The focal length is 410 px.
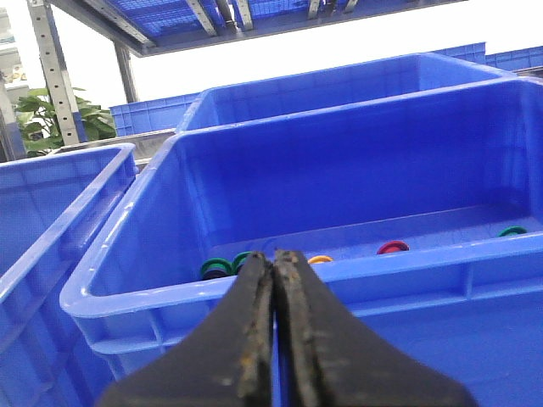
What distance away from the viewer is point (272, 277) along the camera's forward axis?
0.112 meters

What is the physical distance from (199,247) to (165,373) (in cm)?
44.8

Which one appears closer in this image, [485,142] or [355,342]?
[355,342]

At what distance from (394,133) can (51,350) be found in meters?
0.405

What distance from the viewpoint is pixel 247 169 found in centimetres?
51.2

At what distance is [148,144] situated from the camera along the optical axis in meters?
1.154

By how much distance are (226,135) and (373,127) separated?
17.5 centimetres

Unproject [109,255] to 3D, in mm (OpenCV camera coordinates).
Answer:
(-104, 45, 265)

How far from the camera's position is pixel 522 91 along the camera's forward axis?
18.67 inches

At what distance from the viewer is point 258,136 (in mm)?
496

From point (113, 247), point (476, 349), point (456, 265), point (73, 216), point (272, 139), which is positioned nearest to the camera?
point (456, 265)

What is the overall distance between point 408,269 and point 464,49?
1.524 meters

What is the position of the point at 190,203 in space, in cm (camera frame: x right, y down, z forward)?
(-9.8, 2.3, 49.8)

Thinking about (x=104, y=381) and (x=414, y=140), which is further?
(x=414, y=140)

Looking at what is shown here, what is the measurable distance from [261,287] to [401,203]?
0.471 meters

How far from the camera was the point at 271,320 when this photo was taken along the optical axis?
10.2 centimetres

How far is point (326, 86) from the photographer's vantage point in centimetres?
80.3

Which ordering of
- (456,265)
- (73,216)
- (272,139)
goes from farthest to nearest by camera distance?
1. (272,139)
2. (73,216)
3. (456,265)

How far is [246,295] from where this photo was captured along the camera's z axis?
0.092m

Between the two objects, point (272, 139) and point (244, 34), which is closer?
point (272, 139)

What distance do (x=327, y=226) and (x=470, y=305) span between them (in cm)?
32.6

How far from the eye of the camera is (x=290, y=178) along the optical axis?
519mm

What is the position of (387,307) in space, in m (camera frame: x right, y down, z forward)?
(0.060, 0.064, 0.219)
